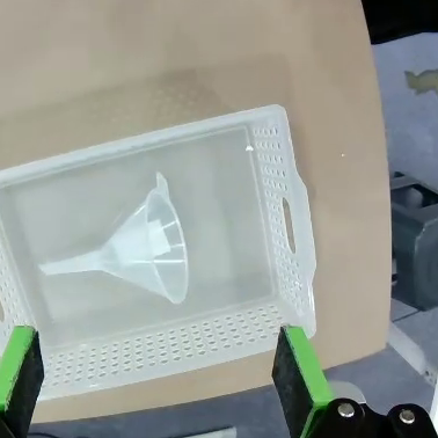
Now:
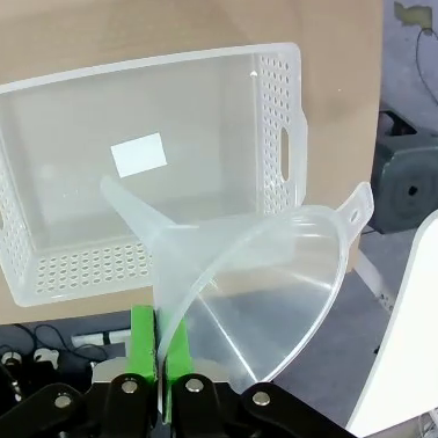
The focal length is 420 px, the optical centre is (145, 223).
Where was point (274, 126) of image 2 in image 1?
[275, 199]
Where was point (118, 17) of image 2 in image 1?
[108, 105]
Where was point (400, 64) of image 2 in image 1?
[420, 134]
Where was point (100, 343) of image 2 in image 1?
out of view
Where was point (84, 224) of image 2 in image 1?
[91, 318]
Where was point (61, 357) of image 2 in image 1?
out of view
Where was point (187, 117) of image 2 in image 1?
[187, 201]
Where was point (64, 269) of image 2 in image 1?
[71, 365]
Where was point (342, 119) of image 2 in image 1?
[351, 185]
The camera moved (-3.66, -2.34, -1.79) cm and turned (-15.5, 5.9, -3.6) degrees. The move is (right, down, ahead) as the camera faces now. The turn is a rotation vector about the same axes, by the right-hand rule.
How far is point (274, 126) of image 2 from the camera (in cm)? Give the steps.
Same point in image 1: (275, 199)
Lens distortion: too large to triangulate
Depth by eye ≈ 38.4 cm
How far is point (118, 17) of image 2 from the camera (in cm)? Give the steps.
Same point in image 1: (108, 105)
Lens distortion: too large to triangulate
Depth by eye ≈ 35.0 cm
